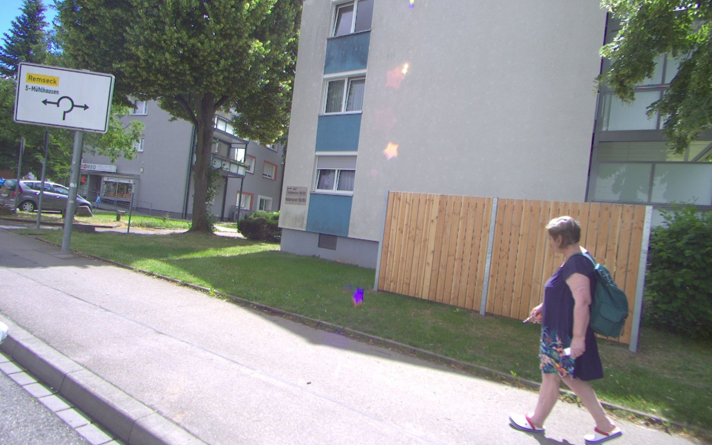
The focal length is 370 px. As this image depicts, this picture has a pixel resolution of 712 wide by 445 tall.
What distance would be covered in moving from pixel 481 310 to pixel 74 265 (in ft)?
25.5

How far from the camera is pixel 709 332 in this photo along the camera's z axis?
600cm

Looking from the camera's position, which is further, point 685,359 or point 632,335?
point 685,359

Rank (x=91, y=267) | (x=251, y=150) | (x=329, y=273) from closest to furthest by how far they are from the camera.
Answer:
(x=91, y=267)
(x=329, y=273)
(x=251, y=150)

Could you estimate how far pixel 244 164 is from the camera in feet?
99.1

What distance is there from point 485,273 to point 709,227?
3857mm

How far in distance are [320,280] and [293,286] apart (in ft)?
3.33

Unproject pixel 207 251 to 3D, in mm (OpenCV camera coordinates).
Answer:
(-4450, 857, 11289)

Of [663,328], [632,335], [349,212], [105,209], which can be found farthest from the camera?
[105,209]

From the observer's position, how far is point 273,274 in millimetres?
8215

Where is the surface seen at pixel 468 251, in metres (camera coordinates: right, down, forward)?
(1.96, 0.49, 6.49)

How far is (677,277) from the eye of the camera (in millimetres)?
5936

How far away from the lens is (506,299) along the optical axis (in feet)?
20.0

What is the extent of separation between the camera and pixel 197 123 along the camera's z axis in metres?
15.8

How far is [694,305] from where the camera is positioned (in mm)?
5924

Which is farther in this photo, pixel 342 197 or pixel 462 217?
pixel 342 197

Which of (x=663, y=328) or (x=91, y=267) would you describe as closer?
(x=663, y=328)

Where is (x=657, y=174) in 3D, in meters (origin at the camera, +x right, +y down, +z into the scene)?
(6.82, -1.04, 8.42)

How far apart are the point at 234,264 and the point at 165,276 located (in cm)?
218

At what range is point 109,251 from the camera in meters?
9.30

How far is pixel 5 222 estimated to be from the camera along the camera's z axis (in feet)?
45.6

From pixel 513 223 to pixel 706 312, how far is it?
10.5 ft

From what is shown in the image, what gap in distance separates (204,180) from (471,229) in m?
12.5
